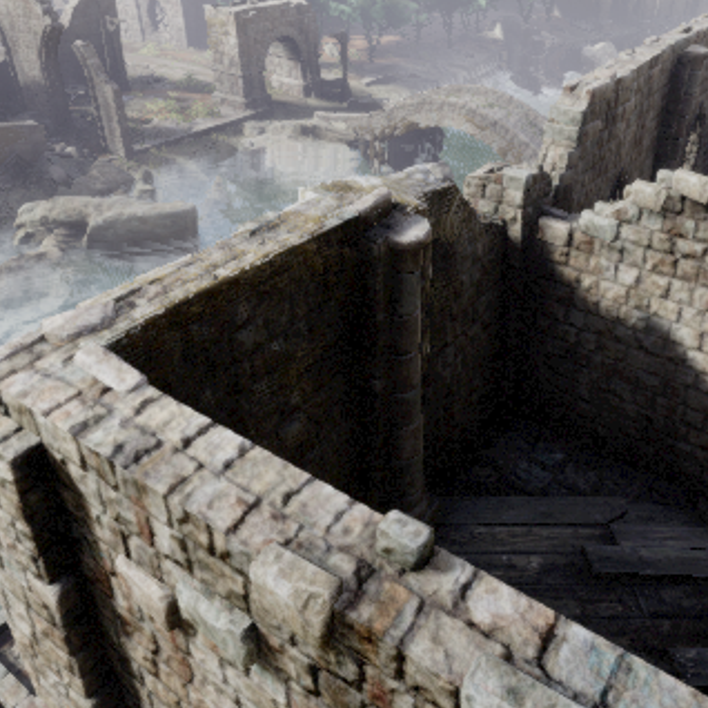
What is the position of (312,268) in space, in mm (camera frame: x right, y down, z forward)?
(-453, -1078, 8879)

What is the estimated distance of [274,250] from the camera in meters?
8.16

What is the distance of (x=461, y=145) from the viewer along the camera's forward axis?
162 feet

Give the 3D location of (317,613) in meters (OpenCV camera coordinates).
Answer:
(-0.18, 1.50, 4.37)

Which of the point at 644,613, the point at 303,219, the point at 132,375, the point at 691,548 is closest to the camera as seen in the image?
the point at 132,375

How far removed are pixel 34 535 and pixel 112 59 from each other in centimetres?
5124

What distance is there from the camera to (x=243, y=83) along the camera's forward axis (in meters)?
46.4

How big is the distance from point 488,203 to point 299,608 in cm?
1041

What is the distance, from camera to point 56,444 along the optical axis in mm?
6101

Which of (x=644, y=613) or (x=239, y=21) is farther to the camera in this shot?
(x=239, y=21)

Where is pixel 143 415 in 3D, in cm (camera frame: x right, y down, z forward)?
(-160, 46, 597)

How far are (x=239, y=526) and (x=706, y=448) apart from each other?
441 inches

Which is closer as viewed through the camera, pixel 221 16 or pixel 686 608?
pixel 686 608

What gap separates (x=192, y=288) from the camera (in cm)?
759

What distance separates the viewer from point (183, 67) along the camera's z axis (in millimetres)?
55975

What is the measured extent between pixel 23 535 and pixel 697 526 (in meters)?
11.5

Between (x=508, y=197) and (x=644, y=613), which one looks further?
(x=508, y=197)

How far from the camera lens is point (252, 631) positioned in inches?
208

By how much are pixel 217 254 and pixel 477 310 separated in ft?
21.2

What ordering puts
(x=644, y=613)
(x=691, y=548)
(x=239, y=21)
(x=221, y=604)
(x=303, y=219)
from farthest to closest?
(x=239, y=21)
(x=691, y=548)
(x=644, y=613)
(x=303, y=219)
(x=221, y=604)

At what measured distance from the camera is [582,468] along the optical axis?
14.6m

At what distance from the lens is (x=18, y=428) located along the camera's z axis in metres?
6.38

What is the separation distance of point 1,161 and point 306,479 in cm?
3613
